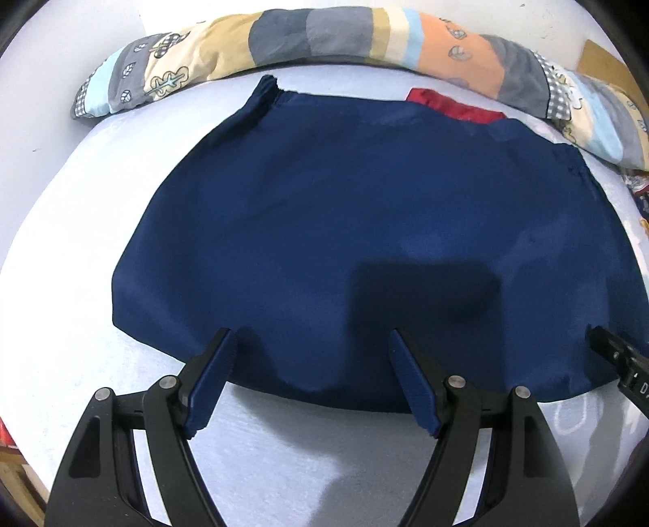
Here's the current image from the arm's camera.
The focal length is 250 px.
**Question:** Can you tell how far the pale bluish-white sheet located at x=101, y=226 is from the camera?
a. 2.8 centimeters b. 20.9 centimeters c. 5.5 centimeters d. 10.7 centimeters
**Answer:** b. 20.9 centimeters

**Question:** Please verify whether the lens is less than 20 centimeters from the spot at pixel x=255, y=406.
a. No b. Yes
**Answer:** b. Yes

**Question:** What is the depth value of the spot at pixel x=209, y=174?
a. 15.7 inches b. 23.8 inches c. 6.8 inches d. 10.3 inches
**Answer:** c. 6.8 inches

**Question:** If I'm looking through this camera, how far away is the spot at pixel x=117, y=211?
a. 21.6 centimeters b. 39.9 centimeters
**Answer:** a. 21.6 centimeters

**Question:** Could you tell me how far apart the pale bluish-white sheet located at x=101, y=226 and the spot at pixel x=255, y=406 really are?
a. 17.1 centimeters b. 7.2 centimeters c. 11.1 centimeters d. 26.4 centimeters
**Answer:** d. 26.4 centimeters

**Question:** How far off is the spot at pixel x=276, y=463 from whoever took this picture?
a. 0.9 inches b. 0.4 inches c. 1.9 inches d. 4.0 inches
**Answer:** d. 4.0 inches

